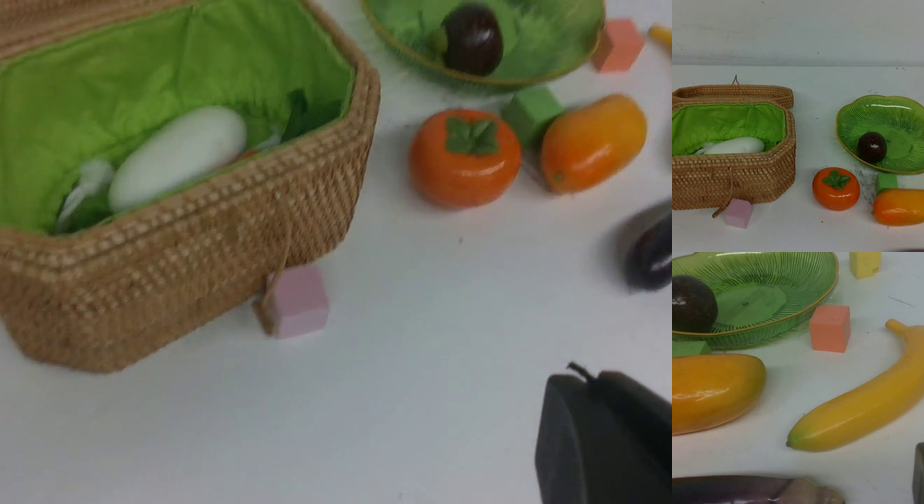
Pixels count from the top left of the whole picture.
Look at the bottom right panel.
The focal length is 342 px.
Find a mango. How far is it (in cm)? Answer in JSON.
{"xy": [687, 393], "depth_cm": 25.9}
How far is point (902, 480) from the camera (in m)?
0.243
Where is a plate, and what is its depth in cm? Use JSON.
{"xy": [808, 280], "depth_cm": 45.4}
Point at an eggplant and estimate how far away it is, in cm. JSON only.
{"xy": [706, 495], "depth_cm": 21.0}
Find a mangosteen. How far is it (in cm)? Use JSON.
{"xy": [686, 303], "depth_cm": 35.6}
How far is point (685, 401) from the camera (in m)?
0.258
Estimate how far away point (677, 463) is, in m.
0.269
